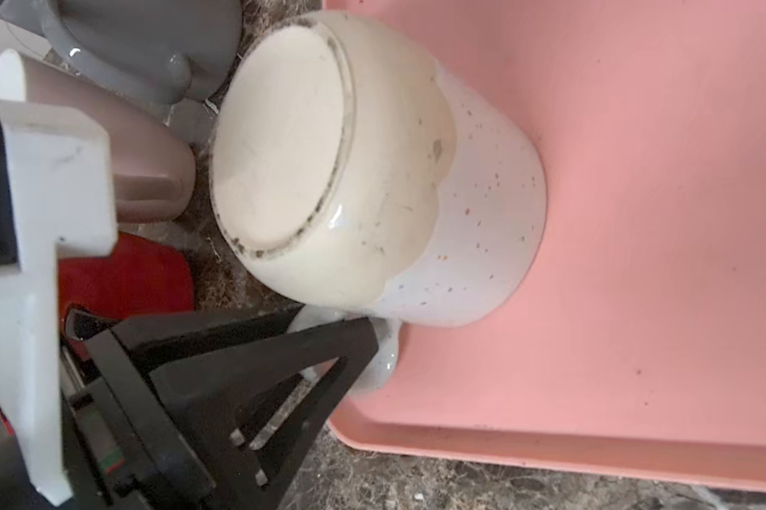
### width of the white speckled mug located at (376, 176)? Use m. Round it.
0.08 m

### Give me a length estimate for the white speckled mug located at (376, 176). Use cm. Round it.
12 cm

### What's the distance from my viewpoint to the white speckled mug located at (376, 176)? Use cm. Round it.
15 cm

